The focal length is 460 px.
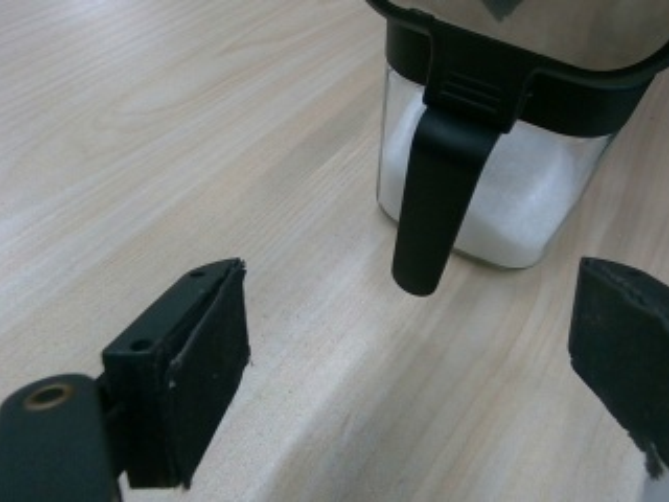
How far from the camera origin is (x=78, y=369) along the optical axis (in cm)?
15.3

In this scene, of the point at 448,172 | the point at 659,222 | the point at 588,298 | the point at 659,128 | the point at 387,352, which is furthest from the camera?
the point at 659,128

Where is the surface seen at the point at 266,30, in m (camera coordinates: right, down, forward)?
(-0.041, -0.135, 0.282)

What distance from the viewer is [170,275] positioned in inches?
6.86

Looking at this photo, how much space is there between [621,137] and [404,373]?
17.5 cm

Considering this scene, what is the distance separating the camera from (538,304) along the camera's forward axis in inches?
6.41

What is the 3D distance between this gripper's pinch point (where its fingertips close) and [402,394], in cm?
5.0

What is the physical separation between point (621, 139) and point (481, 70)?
16.3 centimetres

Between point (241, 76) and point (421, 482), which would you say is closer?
point (421, 482)

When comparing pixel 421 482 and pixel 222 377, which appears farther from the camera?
pixel 421 482

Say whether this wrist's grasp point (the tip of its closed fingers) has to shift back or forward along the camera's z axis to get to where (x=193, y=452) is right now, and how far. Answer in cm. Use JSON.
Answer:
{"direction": "back", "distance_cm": 3.8}

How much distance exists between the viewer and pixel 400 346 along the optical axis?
15.5cm

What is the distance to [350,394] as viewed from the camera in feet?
0.477

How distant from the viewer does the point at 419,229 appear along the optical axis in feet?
0.416

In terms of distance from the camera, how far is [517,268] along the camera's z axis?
0.173 m

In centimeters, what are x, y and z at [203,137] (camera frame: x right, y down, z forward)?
(-6.1, -5.4, 22.2)

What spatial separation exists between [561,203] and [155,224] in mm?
153

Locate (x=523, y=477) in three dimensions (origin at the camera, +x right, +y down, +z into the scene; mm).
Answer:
(56, 67, 128)

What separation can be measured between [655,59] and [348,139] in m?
0.149

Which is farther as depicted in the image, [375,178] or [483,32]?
[375,178]

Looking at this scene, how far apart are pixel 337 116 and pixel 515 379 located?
152 mm

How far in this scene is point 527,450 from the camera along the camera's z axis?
0.133 m

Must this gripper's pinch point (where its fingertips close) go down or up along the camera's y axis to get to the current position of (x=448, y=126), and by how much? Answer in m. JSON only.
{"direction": "up", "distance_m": 0.038}

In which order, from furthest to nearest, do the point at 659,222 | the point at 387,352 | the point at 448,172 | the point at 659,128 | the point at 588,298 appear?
the point at 659,128 > the point at 659,222 > the point at 387,352 > the point at 448,172 > the point at 588,298

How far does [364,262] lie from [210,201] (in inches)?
2.81

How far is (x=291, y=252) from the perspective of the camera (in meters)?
0.180

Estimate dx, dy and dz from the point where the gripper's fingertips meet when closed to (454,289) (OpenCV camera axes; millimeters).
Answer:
(26, 7, 56)
